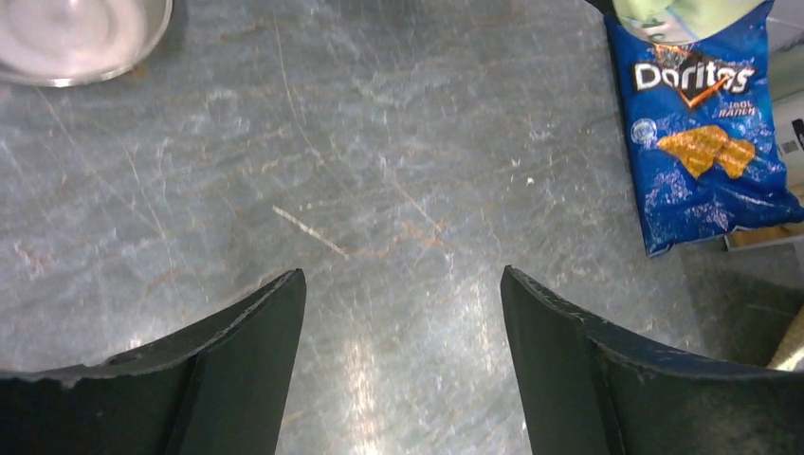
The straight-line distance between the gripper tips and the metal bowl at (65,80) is 10.9in.
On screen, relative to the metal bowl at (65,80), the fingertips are lower.
